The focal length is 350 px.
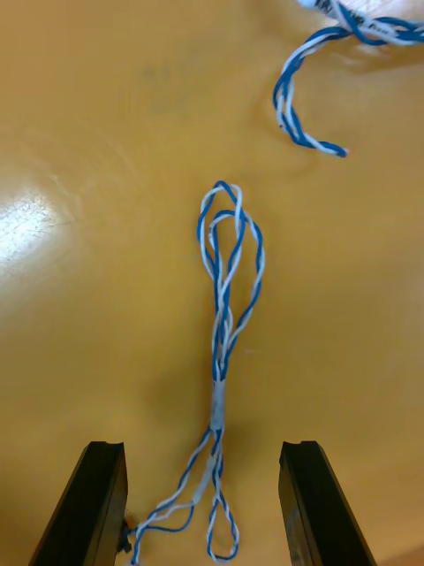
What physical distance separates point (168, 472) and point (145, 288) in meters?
0.074

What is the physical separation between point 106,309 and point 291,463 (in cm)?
6.8

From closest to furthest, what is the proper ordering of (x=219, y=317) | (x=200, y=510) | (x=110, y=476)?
(x=110, y=476) < (x=219, y=317) < (x=200, y=510)

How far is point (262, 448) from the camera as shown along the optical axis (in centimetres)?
12.8

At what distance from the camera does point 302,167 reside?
0.096 metres

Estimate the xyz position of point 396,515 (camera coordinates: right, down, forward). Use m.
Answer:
(0.078, 0.095, 0.141)

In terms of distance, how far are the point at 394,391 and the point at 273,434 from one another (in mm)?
45

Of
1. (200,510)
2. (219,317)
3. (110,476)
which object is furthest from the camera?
(200,510)

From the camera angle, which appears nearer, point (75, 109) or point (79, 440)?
point (75, 109)

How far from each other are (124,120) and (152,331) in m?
0.061

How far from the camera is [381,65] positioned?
0.088m

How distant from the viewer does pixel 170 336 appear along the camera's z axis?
112mm

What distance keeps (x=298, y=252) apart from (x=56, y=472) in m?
0.118

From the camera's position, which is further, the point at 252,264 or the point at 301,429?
the point at 301,429

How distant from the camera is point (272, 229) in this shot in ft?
0.334

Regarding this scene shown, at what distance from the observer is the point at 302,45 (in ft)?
0.259

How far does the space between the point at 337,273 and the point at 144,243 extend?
59mm

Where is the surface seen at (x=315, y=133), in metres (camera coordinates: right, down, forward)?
(0.030, -0.040, 0.093)

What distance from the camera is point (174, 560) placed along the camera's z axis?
0.481ft

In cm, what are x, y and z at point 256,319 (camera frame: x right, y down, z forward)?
(1.7, 1.2, 11.1)

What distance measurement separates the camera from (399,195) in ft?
0.325

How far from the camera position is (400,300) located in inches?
4.32

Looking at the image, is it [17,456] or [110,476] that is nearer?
[110,476]
